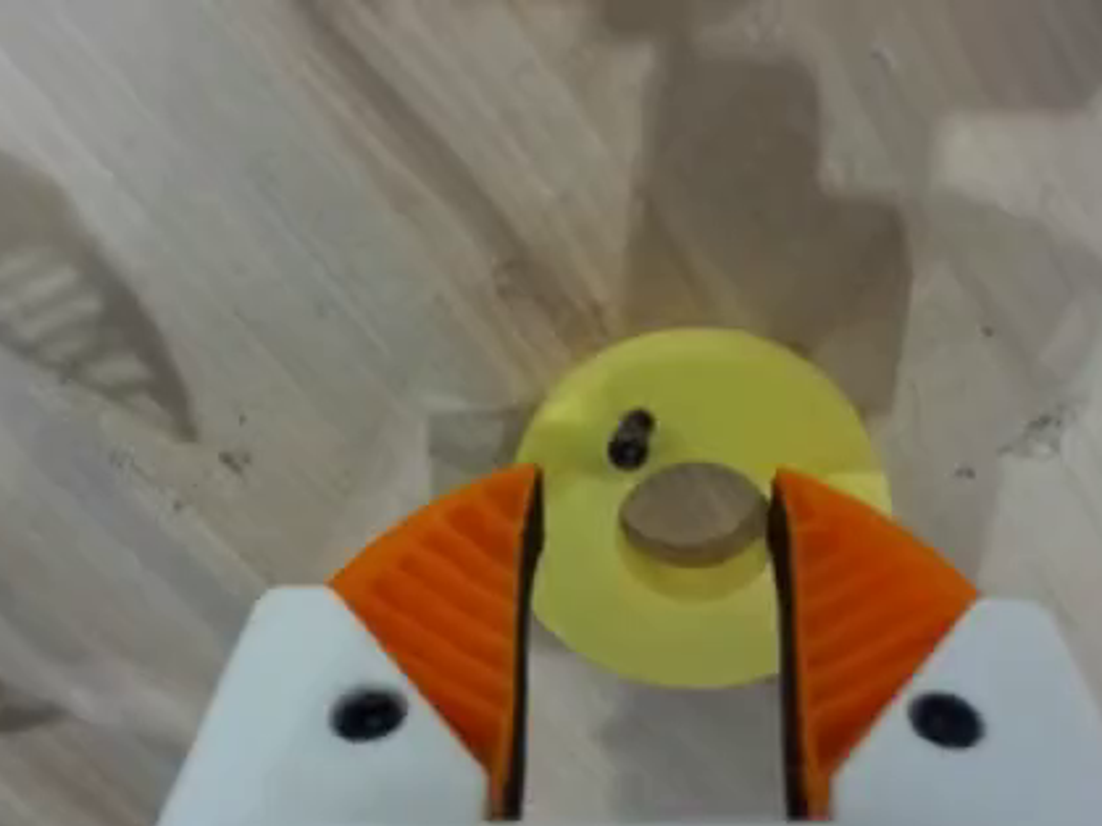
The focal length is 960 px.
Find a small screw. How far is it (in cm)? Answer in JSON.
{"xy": [627, 448], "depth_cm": 20.8}
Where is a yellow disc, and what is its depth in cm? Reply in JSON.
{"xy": [666, 622], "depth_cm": 23.0}
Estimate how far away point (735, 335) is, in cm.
20.8
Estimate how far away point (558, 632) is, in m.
0.233
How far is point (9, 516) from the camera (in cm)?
24.3
